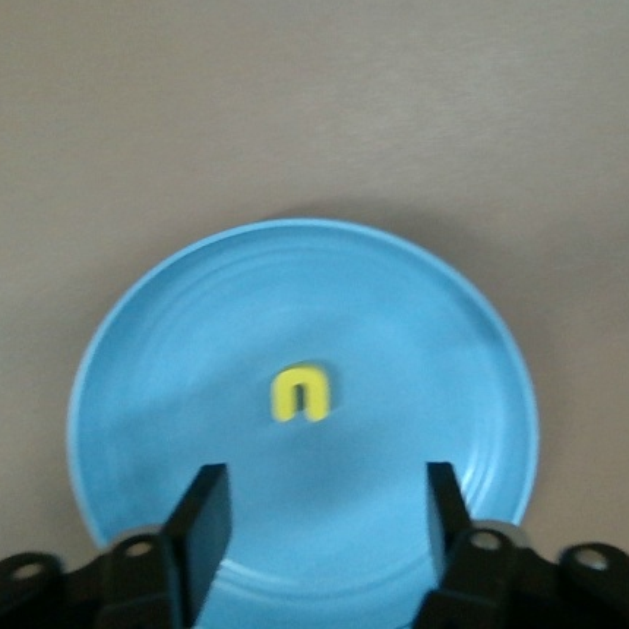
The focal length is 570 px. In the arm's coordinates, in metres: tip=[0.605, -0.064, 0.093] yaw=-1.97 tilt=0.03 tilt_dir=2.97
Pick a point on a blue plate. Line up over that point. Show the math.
Blue plate: pixel (414, 362)
Spot straight below the gripper: (337, 382)
Offset right in the picture ≈ 0.035 m
Offset up in the picture ≈ 0.009 m
Picture right, in the arm's axes = (cos(yaw), sin(yaw)) = (cos(-1.97), sin(-1.97)) = (-0.389, -0.921)
Picture up, in the arm's axes = (-sin(yaw), cos(yaw)) = (0.921, -0.389)
Move = offset right × picture right + offset up × picture up = 0.035 × (-0.389, -0.921) + 0.009 × (0.921, -0.389) = (-0.005, -0.036) m
New position = tip + move = (0.605, -0.064) + (-0.005, -0.036) = (0.600, -0.100) m
Distance to move = √((-0.005)² + (-0.036)²) = 0.036 m
Lined up before the move (within 0.02 m)? 0.036 ≥ 0.02, so no
